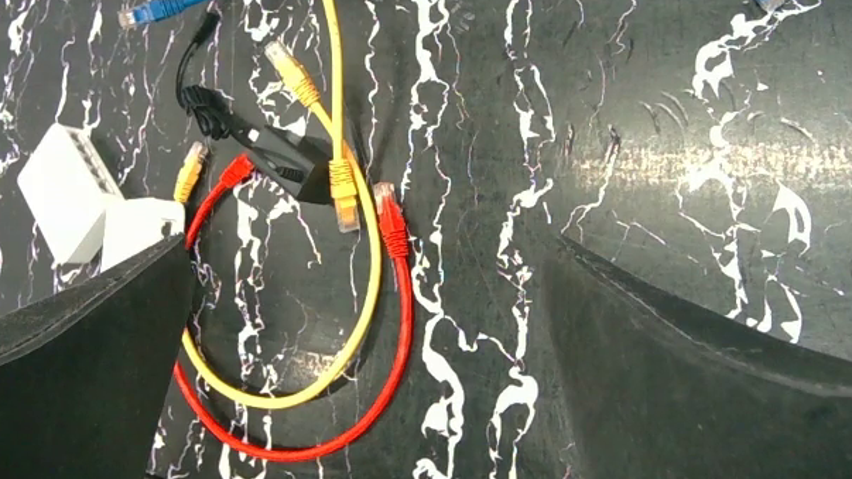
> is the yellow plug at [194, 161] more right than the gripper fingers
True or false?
false
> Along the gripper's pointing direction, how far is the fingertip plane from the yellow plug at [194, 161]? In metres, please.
0.203 m
